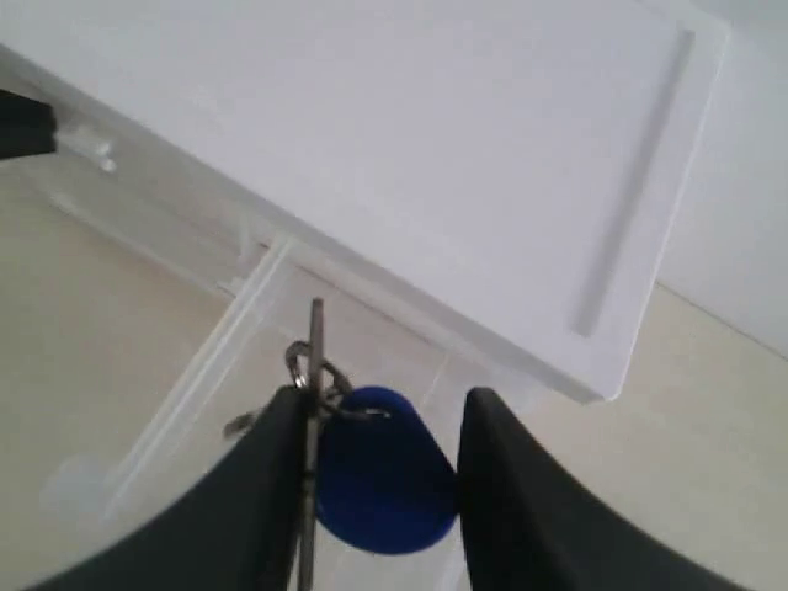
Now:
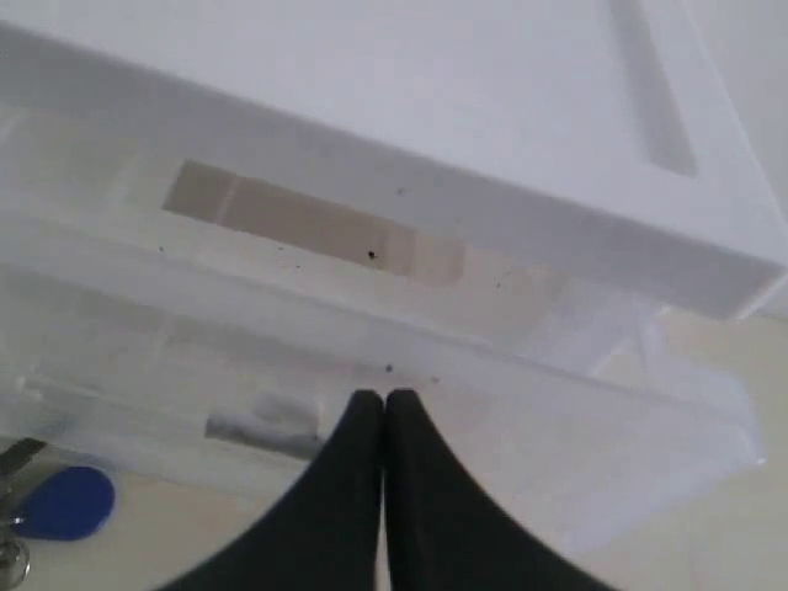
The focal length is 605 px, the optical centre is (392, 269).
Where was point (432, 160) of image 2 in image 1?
[445, 302]
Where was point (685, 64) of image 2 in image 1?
[640, 245]
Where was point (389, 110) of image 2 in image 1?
[436, 268]
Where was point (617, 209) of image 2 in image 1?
[525, 344]
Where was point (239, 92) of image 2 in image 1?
[370, 254]
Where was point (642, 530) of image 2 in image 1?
[594, 478]
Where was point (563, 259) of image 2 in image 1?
[500, 353]
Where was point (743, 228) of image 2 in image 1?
[592, 366]
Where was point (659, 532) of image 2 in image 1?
[606, 484]
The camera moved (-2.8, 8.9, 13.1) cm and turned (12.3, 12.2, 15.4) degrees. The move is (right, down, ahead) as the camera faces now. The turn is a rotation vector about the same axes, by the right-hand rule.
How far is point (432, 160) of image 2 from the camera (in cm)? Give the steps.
Same point in image 1: (445, 302)
Lens distortion: small
Corrected for the turn = (445, 302) rotated by (-12.3, -12.2, -15.4) degrees = (341, 437)
Shift in y = 437 - 160 = 277 px
Pixels from centre = 437 - 269 = 168 px
Depth = (focal length * move down - pixels from centre * move ahead) / shift = (605 * 8.9 - 168 * 13.1) / 277 = (5384.5 - 2200.8) / 277 = 3183.7 / 277 = 11.5 cm
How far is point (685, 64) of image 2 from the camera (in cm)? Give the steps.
Same point in image 1: (640, 245)
Lens distortion: small
Corrected for the turn = (640, 245) rotated by (-12.3, -12.2, -15.4) degrees = (504, 327)
Shift in y = 327 - 64 = 263 px
Pixels from centre = 327 - 269 = 58 px
Depth = (focal length * move down - pixels from centre * move ahead) / shift = (605 * 8.9 - 58 * 13.1) / 263 = (5384.5 - 759.8) / 263 = 4624.7 / 263 = 17.6 cm
